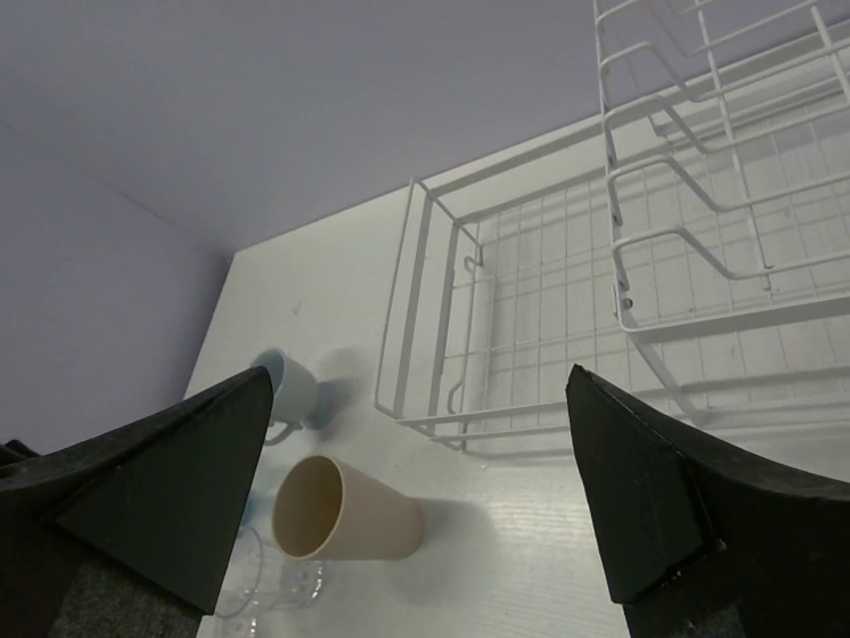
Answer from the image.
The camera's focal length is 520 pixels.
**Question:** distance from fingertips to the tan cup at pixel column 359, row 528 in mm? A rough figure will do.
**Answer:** 327

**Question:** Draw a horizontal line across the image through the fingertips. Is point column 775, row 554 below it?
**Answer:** yes

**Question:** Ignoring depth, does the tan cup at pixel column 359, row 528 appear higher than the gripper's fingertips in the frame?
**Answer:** no

